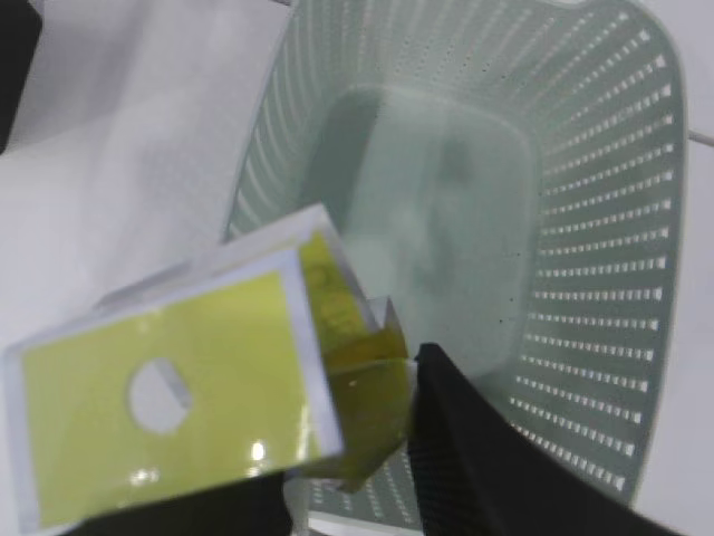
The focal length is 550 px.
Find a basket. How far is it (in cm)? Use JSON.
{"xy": [486, 145], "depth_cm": 28.2}
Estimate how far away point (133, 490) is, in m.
0.066
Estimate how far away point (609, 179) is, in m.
0.235
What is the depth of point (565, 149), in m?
0.267
